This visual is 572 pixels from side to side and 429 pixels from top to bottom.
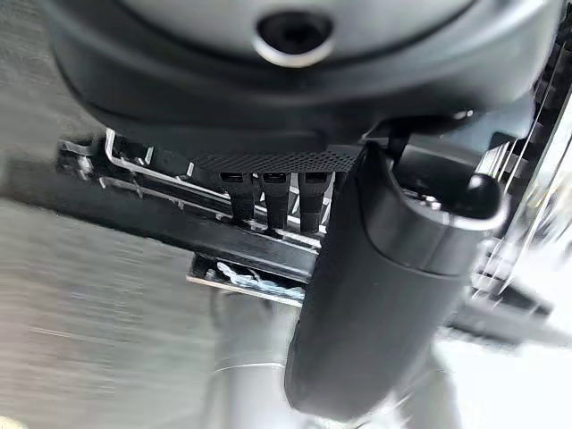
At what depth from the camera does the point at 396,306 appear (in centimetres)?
7.2

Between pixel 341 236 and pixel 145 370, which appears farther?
pixel 145 370

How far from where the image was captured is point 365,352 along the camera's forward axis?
0.265ft

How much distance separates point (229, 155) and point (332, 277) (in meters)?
0.045

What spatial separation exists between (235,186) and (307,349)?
0.238 feet

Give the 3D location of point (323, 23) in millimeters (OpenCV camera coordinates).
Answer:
(4, -33, 45)

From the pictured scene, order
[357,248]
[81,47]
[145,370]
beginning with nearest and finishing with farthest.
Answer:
[81,47] → [357,248] → [145,370]

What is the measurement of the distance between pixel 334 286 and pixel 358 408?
0.049m

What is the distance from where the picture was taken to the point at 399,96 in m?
0.052

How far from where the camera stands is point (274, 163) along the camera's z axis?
84 mm

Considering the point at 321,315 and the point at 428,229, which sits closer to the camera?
the point at 428,229

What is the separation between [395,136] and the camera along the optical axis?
59 millimetres

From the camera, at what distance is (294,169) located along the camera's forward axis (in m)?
0.088

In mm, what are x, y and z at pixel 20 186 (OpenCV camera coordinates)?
(-155, -22, 150)

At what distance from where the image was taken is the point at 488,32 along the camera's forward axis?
1.76 inches

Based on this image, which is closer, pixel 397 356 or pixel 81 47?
pixel 81 47

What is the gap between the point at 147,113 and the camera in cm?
5.9

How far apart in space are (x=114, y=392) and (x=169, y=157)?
1.006m

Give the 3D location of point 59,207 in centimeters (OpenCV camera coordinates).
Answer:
(-12.7, -0.9, 14.4)

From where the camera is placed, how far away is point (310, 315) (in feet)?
0.290

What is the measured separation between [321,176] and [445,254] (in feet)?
0.232

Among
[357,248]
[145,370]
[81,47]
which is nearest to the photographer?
[81,47]
